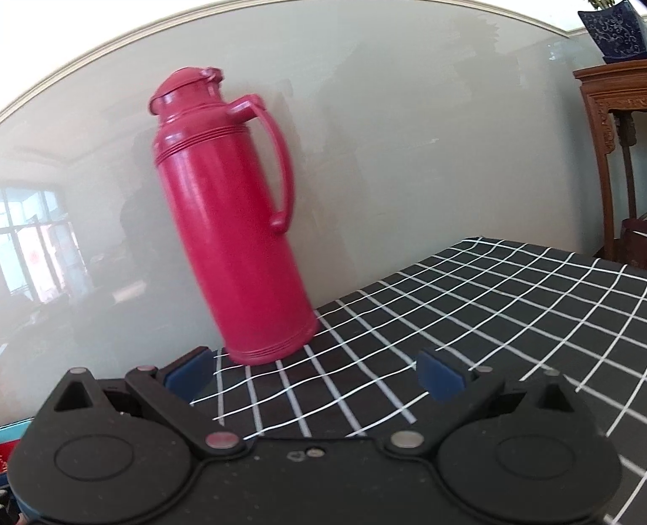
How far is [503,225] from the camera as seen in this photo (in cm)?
60.1

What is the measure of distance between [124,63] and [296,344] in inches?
20.26

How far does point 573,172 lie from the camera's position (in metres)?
0.675

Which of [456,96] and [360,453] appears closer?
[360,453]

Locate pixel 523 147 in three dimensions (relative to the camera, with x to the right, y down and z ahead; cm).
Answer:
(47.5, -27.8, 59.7)

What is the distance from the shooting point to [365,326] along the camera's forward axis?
379 mm

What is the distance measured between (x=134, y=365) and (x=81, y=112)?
430 millimetres

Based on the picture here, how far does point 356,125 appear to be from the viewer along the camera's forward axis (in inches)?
18.94

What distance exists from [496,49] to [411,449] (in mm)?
851

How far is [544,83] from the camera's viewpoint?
60.9 cm

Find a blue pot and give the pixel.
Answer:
(618, 28)

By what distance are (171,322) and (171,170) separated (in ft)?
0.787

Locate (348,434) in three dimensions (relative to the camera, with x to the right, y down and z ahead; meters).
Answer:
(0.020, 0.133, 0.216)

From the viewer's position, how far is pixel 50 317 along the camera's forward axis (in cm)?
37.3

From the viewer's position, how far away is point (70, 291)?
1.255ft

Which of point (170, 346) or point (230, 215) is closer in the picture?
point (230, 215)

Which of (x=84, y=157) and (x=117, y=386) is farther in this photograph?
(x=84, y=157)

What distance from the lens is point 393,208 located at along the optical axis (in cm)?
51.9
